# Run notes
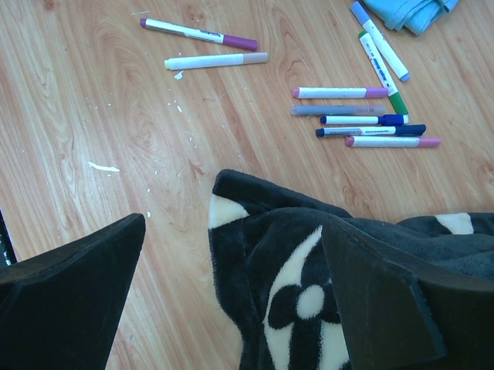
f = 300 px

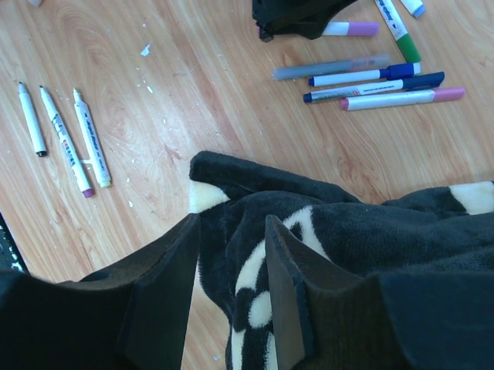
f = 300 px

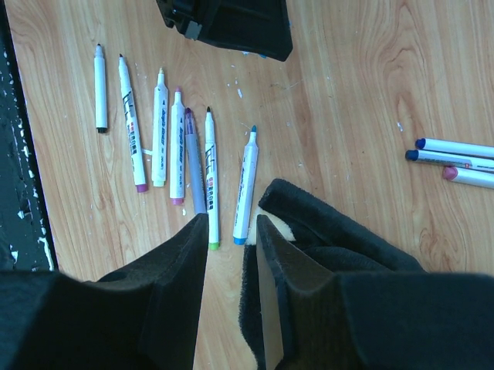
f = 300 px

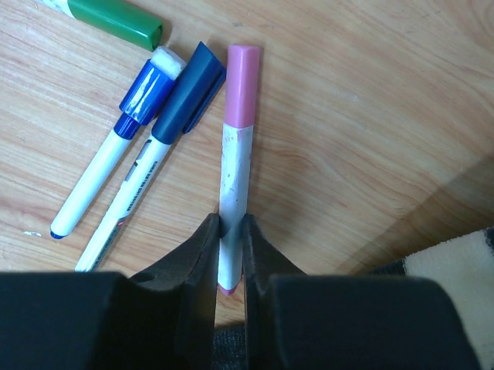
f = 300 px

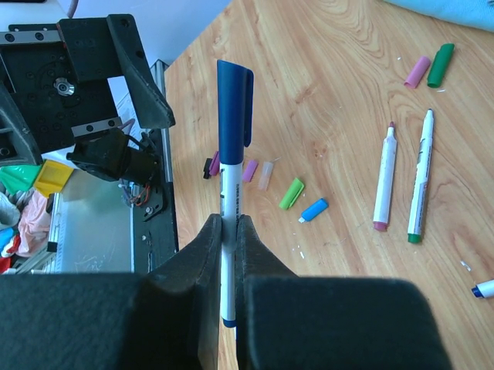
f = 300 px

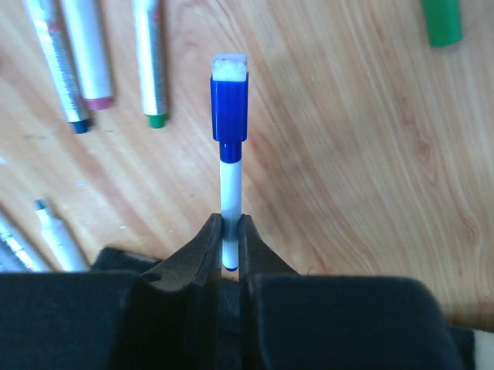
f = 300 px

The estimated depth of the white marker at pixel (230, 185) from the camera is 12.5 centimeters.
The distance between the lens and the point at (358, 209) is 17.5 centimeters.
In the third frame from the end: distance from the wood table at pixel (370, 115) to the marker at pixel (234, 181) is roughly 6.5 centimeters
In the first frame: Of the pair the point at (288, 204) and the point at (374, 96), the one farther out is the point at (374, 96).
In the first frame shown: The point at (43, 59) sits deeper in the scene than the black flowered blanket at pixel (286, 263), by 9.8 centimeters.
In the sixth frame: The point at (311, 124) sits 15.4 centimeters from the camera.
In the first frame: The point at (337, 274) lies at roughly 12.6 centimeters from the camera.
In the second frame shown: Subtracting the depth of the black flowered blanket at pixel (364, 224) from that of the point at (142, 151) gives 10.9 centimeters.
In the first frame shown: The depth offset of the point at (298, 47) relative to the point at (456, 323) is 32.5 centimeters.
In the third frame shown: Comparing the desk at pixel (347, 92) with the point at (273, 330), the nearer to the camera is the point at (273, 330).
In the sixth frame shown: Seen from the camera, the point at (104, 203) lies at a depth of 19.7 centimeters.
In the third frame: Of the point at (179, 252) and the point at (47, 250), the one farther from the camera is the point at (47, 250).
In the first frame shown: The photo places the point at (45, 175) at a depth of 31.9 centimeters.
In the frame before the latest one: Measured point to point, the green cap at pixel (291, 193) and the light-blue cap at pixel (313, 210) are 3.7 centimeters apart.
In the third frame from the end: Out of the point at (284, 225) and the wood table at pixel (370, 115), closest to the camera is the wood table at pixel (370, 115).
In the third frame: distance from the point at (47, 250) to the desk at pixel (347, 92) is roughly 33.3 centimeters
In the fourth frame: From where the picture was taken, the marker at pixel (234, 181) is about 12.9 centimeters away.
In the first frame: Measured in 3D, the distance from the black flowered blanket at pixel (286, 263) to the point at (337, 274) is 11.8 centimeters.
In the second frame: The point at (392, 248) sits 19.0 centimeters from the camera.
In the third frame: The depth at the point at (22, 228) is 30.0 centimeters.
